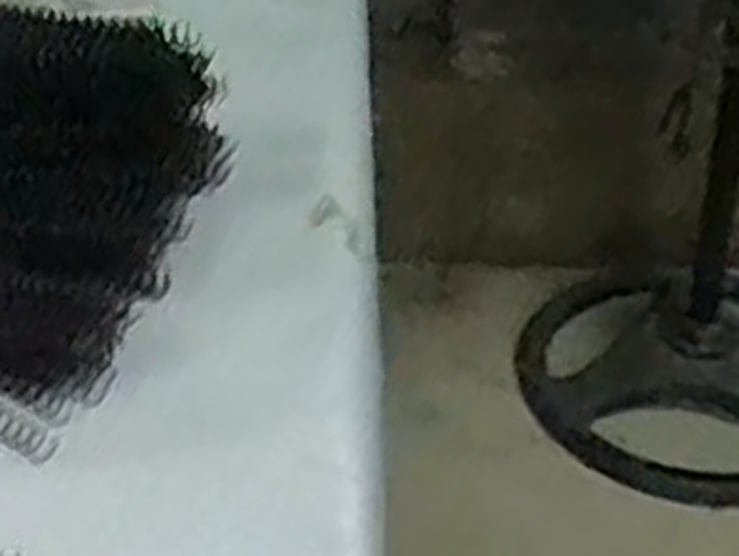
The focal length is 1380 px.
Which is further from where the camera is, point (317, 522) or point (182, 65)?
point (182, 65)

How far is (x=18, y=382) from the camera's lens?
562 millimetres

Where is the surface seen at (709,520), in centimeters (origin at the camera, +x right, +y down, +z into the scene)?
(40.6, 29.0, 171.2)

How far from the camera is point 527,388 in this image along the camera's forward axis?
181.1 centimetres

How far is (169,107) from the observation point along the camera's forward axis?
668 mm

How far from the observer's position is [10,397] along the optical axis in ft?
1.815

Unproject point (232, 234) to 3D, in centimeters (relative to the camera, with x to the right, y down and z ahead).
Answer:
(-6.5, -2.1, 64.9)

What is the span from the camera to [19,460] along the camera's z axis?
1.744 feet

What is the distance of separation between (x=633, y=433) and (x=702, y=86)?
449mm

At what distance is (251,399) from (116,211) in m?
0.115

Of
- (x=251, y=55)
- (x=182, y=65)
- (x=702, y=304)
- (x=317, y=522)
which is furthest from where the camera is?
(x=702, y=304)

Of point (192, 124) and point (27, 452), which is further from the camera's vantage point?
point (192, 124)

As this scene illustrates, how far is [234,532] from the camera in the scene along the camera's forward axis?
518mm

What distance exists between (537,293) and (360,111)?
1197 millimetres

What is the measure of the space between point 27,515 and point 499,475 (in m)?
1.215

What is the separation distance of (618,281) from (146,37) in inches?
59.45

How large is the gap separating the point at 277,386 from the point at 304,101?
0.234m

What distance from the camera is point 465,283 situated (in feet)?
6.335

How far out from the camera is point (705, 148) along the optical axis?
178.9cm

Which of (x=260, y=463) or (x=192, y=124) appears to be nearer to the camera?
(x=260, y=463)

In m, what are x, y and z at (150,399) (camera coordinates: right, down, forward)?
(-0.090, 0.050, 0.568)

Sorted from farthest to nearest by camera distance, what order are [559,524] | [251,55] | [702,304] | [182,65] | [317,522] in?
[702,304], [559,524], [251,55], [182,65], [317,522]

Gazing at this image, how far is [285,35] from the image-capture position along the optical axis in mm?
837
